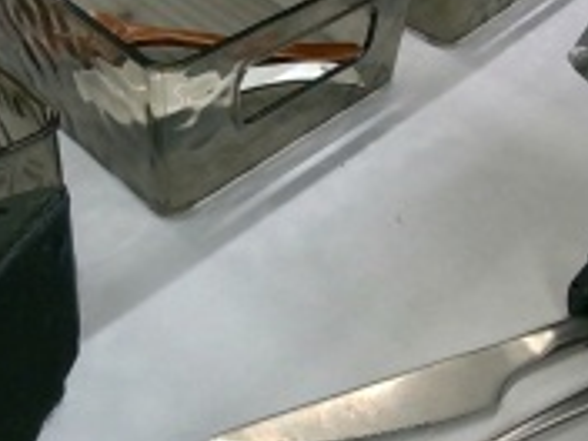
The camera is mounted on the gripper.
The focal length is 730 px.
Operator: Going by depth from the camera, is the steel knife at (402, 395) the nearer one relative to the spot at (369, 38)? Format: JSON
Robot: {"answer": true}
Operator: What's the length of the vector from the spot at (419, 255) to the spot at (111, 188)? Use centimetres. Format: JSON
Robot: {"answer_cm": 13.0}
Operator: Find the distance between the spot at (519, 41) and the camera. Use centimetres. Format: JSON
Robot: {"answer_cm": 40.4}
